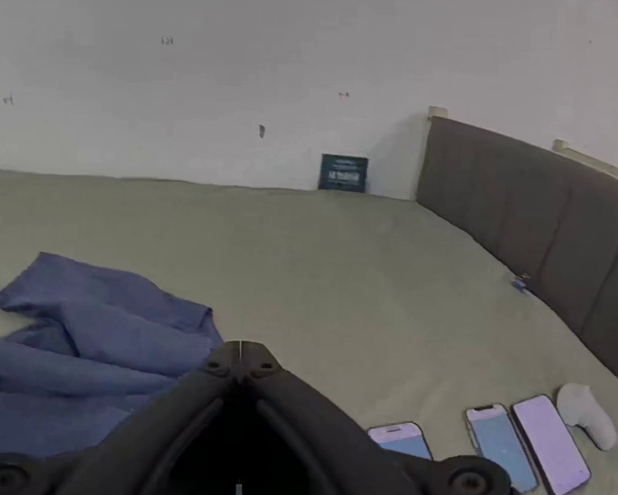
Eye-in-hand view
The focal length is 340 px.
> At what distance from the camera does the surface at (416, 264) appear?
approx. 725 mm
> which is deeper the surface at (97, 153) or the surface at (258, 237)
the surface at (97, 153)
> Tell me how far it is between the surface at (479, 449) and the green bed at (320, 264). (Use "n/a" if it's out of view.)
approx. 449 mm
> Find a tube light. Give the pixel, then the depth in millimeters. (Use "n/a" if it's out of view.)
n/a
